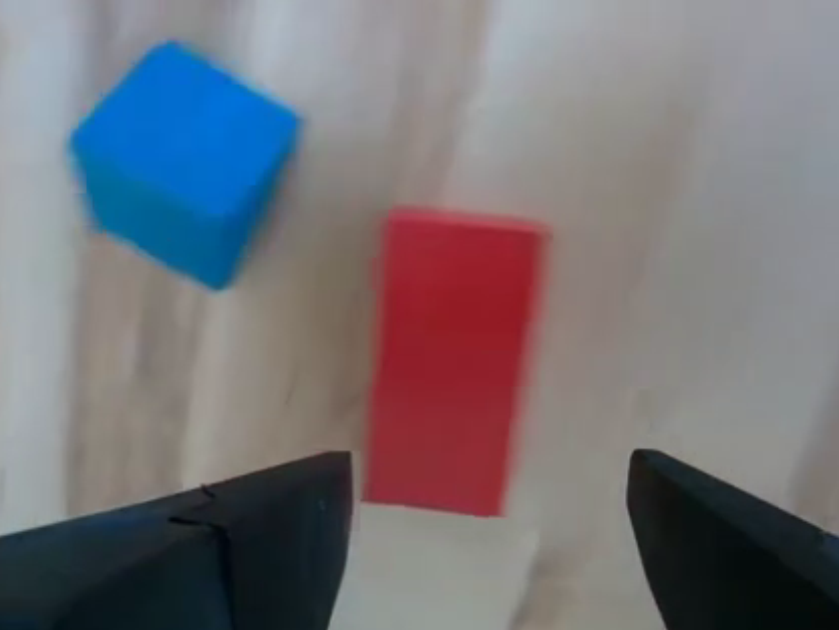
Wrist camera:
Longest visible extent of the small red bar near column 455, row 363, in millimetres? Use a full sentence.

Taking its longest dimension, the small red bar near column 455, row 363 measures about 60 mm.

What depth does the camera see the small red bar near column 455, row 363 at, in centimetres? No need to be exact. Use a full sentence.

The small red bar near column 455, row 363 sits 13 cm from the camera.

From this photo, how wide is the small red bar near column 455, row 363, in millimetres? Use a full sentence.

The span of the small red bar near column 455, row 363 from edge to edge is 29 mm.

